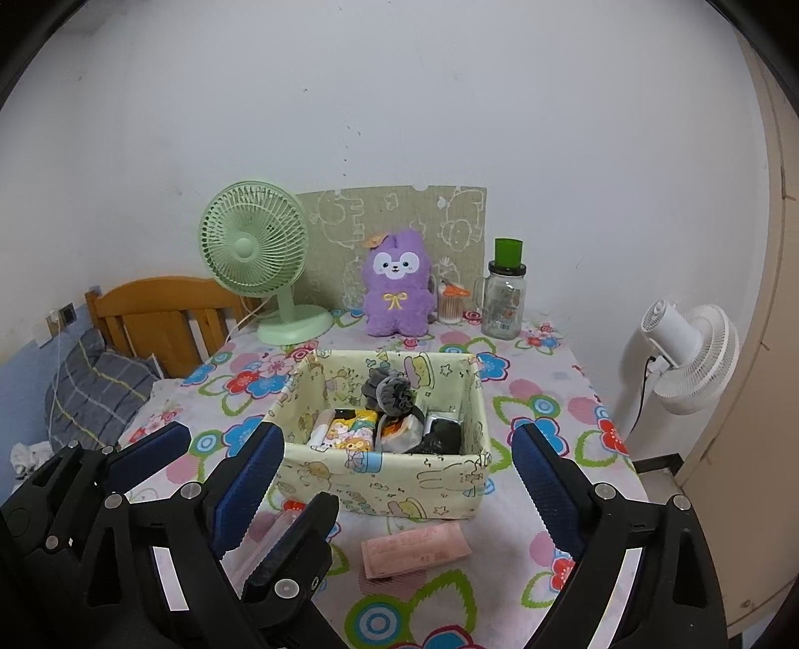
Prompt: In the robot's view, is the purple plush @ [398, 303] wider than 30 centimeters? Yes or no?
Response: no

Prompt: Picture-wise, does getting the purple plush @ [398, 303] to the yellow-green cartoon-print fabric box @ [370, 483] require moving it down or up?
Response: down

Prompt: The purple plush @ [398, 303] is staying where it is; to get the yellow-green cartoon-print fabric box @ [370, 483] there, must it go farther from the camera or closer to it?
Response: farther

